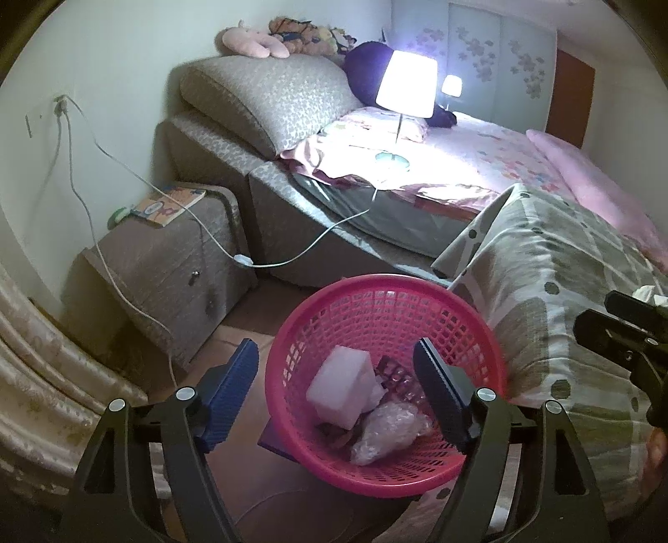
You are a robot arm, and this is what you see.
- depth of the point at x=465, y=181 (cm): 65
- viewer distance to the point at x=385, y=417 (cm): 27
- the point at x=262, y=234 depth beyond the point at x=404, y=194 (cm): 19
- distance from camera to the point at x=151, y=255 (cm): 53
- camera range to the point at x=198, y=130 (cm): 67
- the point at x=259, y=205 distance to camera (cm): 75
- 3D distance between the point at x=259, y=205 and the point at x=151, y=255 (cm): 36
